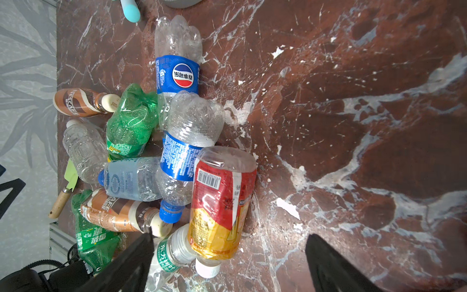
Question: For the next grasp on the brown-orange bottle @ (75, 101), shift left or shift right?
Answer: left

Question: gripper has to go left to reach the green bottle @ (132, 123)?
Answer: Yes.

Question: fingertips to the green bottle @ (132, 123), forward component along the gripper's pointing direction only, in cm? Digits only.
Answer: 15.8

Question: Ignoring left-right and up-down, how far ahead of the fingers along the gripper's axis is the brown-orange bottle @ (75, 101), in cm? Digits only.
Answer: 27.4

